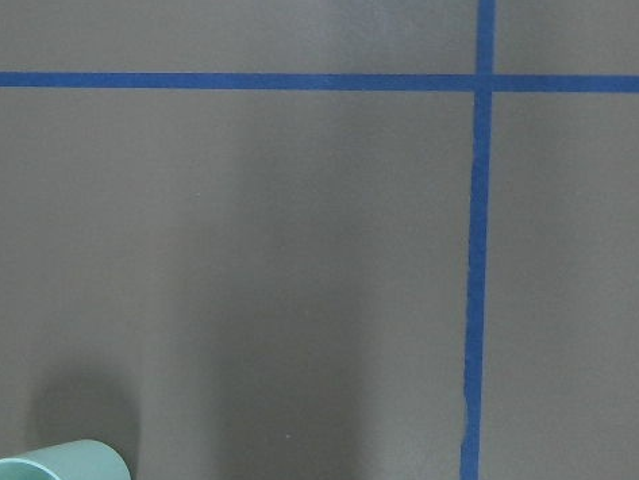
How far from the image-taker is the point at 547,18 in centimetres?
37.1

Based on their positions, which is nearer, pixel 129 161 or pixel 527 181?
pixel 527 181

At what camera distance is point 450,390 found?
1.194 ft

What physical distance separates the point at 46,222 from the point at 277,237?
0.153 meters

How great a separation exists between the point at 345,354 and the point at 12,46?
0.298m

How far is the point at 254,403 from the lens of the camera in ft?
1.227

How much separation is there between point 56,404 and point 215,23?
262 mm

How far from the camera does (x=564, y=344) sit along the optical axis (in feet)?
1.180

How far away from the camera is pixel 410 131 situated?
1.229ft

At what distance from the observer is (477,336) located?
0.364 meters

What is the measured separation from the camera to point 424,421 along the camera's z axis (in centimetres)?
36.4

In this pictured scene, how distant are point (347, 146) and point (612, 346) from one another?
0.611 feet

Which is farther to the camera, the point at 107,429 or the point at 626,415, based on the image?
the point at 107,429

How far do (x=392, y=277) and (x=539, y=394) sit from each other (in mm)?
103

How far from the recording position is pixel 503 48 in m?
0.372

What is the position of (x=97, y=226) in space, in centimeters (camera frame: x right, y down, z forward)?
(-14.2, -0.9, 39.1)

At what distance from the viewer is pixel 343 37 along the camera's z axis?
382 millimetres

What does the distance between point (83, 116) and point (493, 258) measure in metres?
0.271

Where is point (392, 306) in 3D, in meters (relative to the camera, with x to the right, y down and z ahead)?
(0.042, 0.039, 0.370)

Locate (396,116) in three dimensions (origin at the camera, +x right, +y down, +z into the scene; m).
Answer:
(0.046, -0.074, 0.376)

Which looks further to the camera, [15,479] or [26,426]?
[26,426]
